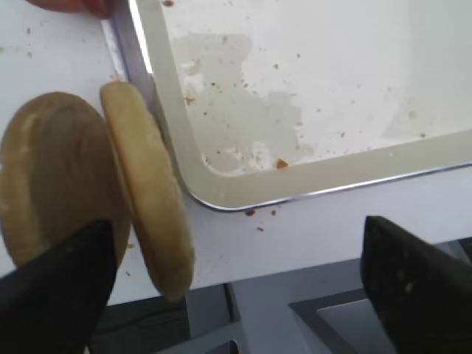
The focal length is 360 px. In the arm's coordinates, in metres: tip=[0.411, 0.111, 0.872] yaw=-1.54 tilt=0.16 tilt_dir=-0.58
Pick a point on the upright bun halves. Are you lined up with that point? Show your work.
Upright bun halves: at (151, 192)
Where the gripper would land: (223, 170)
Offset right in the picture ~ -0.027 m
Offset up in the picture ~ 0.020 m (measured parallel to the ground, though from here the point appears below the landing spot)
Picture right, in the arm's axes = (cos(yaw), sin(yaw)) = (cos(-1.54), sin(-1.54)) = (0.031, -1.000)
Picture up, in the arm's axes = (-sin(yaw), cos(yaw)) = (1.000, 0.031)
Move = offset right * picture right + offset up * picture up = -0.027 * (0.031, -1.000) + 0.020 * (1.000, 0.031) = (0.019, 0.028) m
Goal = tip + move = (0.411, 0.111) + (0.019, 0.028) = (0.430, 0.139) m
Length of the move = sqrt(0.019**2 + 0.028**2) = 0.034 m
Lined up (within 0.02 m)? 0.034 >= 0.02, so no
